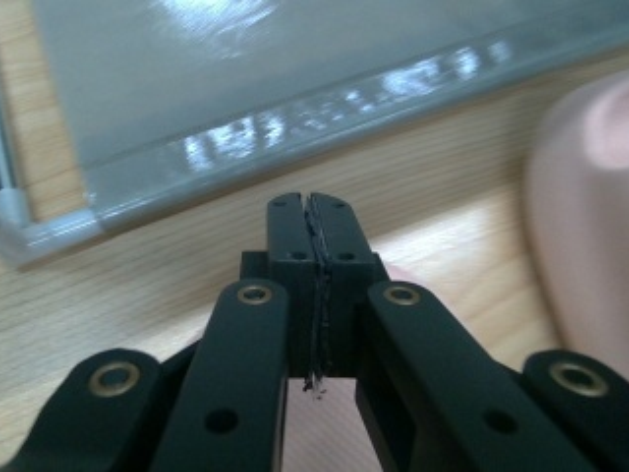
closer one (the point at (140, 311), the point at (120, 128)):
the point at (140, 311)
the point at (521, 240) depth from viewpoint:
17 centimeters
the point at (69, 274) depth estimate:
15 centimeters
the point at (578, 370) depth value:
6 centimeters
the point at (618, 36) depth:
22 centimeters
